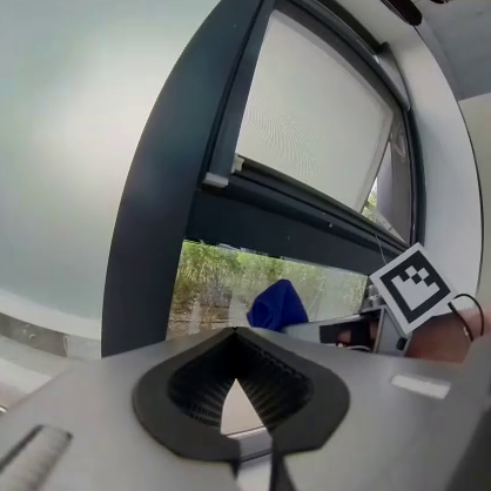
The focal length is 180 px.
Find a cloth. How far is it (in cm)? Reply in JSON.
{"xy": [275, 305], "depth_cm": 20.8}
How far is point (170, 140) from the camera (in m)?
0.179
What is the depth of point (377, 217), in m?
0.726
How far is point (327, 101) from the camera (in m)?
0.545
